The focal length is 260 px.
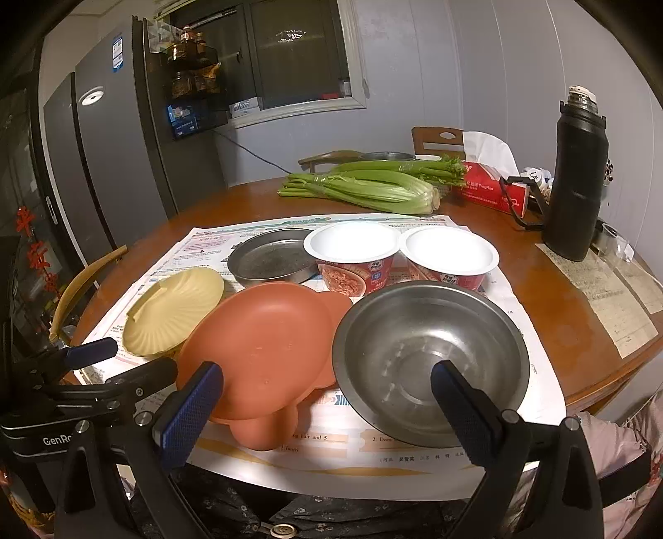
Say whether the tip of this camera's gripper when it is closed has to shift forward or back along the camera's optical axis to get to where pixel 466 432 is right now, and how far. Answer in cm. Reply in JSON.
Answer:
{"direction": "back", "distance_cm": 5.7}

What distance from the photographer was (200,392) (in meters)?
0.086

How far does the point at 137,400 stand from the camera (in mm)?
102

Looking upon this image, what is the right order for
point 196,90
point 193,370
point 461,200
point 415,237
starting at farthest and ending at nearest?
1. point 196,90
2. point 461,200
3. point 415,237
4. point 193,370

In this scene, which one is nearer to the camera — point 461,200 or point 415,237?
point 415,237

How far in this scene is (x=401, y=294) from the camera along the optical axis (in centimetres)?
21.4

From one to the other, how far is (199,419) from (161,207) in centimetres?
112.7

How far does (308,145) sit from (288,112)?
24.9 cm

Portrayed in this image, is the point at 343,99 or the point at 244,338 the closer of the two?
the point at 244,338

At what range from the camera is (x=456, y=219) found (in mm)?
415

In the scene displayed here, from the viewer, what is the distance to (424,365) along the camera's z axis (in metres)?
0.196

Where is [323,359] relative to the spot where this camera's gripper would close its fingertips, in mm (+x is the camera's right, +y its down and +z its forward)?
(-6, 18, 64)

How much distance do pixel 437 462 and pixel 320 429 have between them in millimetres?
89

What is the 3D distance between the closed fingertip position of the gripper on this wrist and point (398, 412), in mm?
82

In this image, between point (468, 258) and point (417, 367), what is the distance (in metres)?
0.145

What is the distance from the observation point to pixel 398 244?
0.822ft

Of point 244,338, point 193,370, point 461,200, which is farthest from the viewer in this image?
point 461,200

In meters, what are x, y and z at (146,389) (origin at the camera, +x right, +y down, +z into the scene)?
(-0.104, 0.057, 0.110)

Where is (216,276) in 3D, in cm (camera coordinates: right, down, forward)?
(-13.9, -1.7, 29.5)

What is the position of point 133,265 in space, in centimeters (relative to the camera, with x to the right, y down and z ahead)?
(-42.8, -5.3, 43.5)

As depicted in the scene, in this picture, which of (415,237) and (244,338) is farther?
(415,237)

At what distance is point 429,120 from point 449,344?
1.534 m

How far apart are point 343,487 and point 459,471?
0.080 m

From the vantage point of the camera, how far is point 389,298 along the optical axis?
0.212 meters

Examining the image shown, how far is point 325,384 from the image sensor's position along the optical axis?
17.0 cm

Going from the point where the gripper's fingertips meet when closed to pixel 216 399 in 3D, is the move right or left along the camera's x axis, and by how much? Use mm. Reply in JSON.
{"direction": "left", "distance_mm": 51}

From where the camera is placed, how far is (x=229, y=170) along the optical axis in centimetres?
141.5
